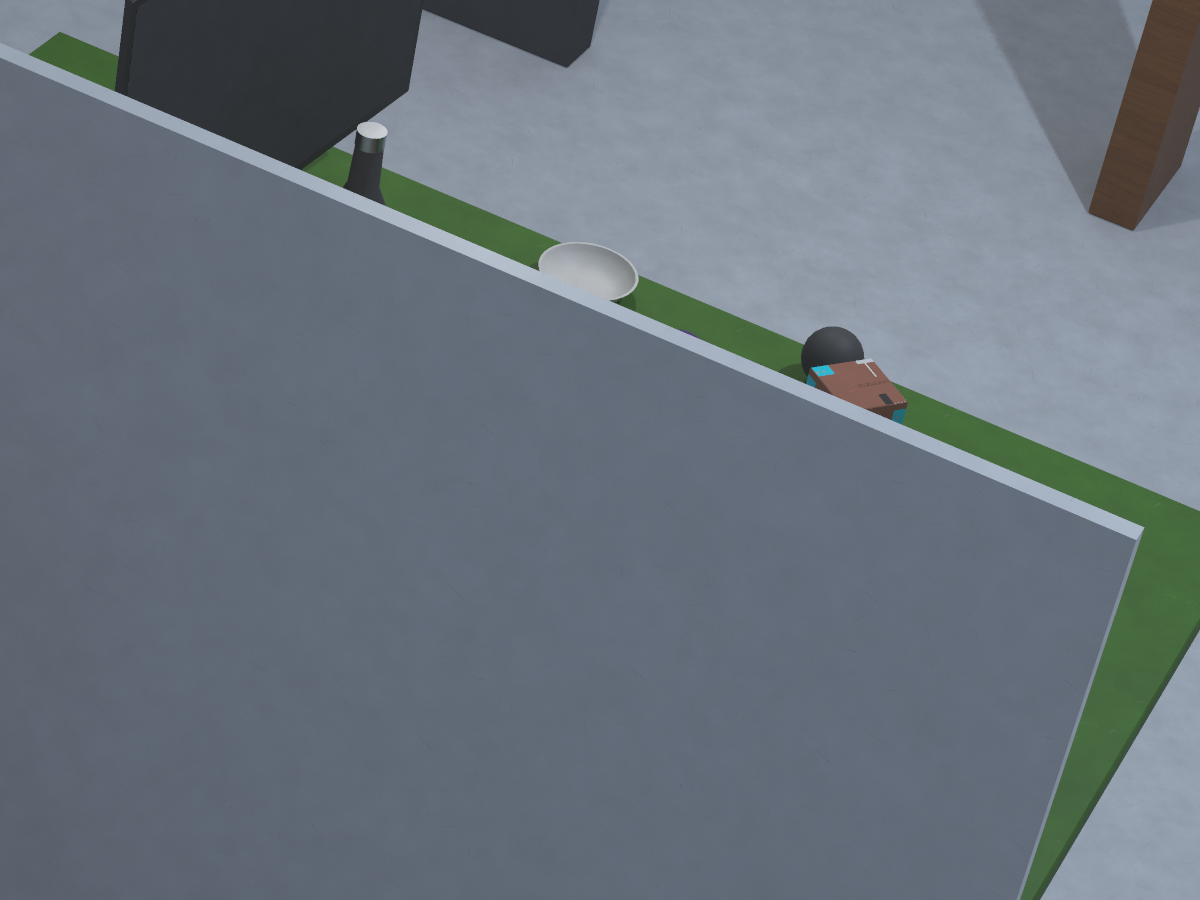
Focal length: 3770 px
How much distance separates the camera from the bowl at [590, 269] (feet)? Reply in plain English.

The camera is separated from the bowl at [590, 269] by 13.3 feet.

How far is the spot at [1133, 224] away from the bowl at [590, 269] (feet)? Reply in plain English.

The straight-line distance between the spot at [1133, 224] and the bowl at [590, 269] is 6.1 feet.

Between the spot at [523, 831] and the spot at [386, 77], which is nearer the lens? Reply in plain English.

Between the spot at [386, 77] and the spot at [523, 831], the one that comes first in depth is the spot at [523, 831].

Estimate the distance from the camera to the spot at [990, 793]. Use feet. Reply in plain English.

The spot at [990, 793] is at a depth of 10.3 feet.

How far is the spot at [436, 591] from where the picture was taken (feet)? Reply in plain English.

The z-distance from the camera to the spot at [436, 591] is 10.8 feet.

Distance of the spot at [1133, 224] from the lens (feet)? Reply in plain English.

The spot at [1133, 224] sits 18.8 feet from the camera.

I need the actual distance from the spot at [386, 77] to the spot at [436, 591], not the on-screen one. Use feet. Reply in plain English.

The distance separating the spot at [386, 77] and the spot at [436, 591] is roughly 3.0 feet.

